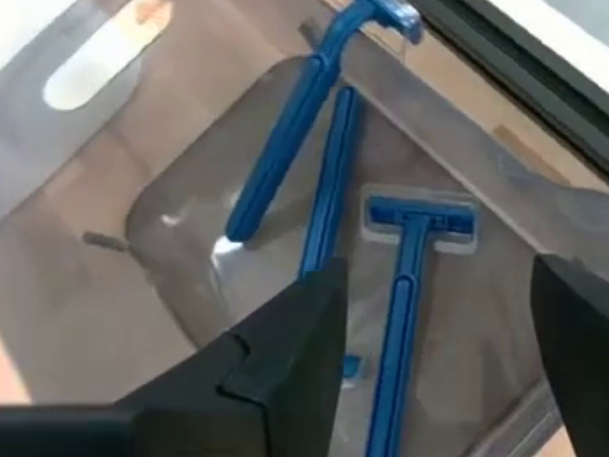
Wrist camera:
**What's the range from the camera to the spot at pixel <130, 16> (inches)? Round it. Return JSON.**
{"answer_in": 8}

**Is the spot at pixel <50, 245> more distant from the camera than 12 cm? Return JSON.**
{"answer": true}

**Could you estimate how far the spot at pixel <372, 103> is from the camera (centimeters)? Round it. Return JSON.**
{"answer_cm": 24}

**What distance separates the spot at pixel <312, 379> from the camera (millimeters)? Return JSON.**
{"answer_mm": 78}

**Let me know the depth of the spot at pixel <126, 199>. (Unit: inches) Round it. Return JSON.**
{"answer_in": 11}

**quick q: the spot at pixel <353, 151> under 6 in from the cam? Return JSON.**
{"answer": false}

